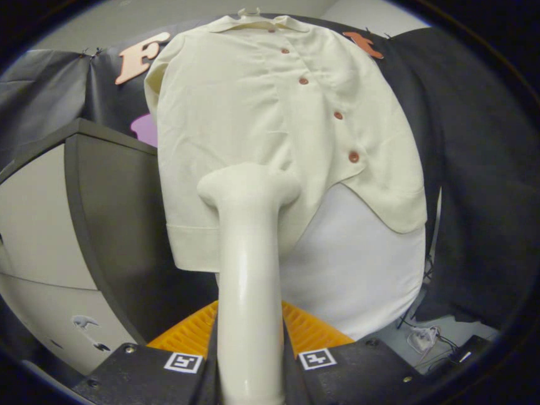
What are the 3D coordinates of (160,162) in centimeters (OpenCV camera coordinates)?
(-13.9, -6.2, 23.1)

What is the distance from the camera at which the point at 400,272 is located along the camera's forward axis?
0.261 meters

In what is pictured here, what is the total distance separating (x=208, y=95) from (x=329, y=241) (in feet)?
0.935

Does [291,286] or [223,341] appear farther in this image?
[291,286]

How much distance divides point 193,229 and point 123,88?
78.9cm

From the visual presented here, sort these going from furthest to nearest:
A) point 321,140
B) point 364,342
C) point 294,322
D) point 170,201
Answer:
point 321,140, point 170,201, point 294,322, point 364,342

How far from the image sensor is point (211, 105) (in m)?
0.248

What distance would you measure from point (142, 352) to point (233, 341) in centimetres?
4.7

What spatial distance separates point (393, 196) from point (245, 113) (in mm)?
247

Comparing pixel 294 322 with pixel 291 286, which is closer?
pixel 294 322

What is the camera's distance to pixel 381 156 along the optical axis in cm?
27.0

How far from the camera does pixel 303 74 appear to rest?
267 mm

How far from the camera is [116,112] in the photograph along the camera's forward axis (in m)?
0.538

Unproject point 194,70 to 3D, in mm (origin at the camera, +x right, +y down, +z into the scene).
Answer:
(-113, -250, 248)

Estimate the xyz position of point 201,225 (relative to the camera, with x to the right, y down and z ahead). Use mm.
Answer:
(-82, 32, 237)

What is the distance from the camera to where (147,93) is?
0.804 ft

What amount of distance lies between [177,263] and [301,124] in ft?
0.882

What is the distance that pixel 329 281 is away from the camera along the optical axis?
0.243 metres

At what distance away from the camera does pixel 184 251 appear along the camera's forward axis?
23.5cm

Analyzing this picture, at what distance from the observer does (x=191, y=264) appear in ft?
0.774

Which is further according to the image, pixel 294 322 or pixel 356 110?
pixel 356 110

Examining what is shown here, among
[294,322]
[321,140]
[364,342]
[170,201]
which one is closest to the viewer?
[364,342]

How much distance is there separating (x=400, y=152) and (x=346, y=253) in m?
0.200
